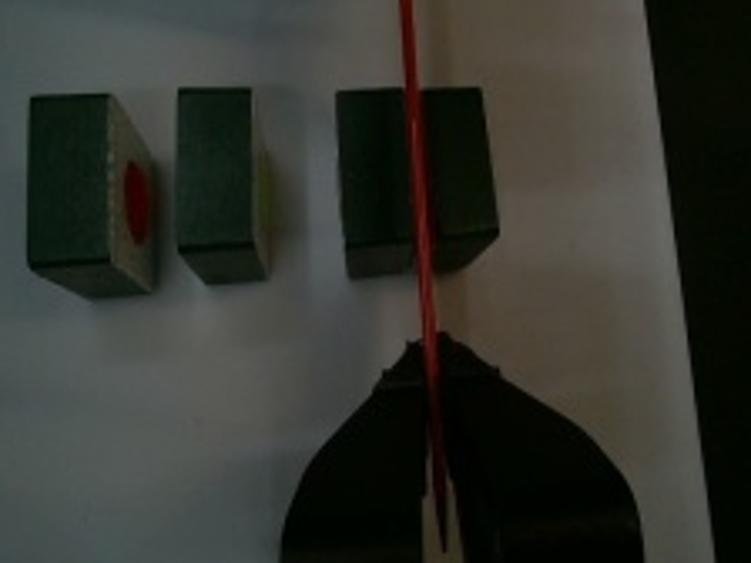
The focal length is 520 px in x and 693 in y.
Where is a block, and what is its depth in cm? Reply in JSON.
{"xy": [92, 192], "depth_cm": 13.2}
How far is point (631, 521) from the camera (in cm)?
7.3
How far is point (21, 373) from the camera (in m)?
0.157
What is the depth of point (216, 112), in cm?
13.8
